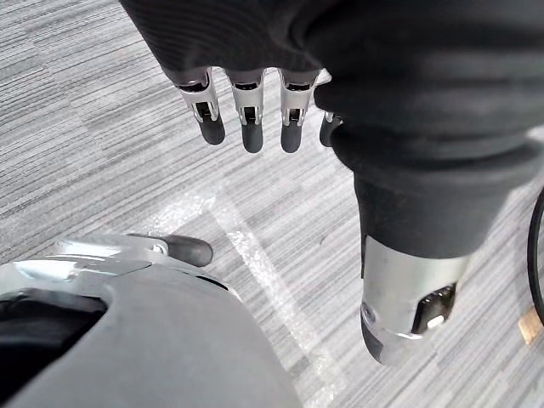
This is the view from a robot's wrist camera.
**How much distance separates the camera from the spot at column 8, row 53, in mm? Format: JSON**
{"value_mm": 432}

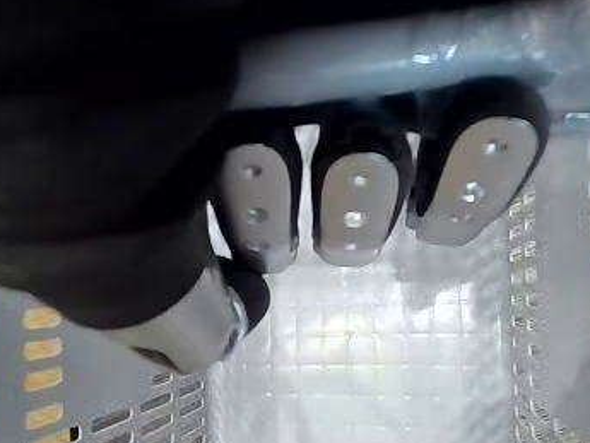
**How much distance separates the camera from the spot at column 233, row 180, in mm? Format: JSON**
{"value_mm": 83}

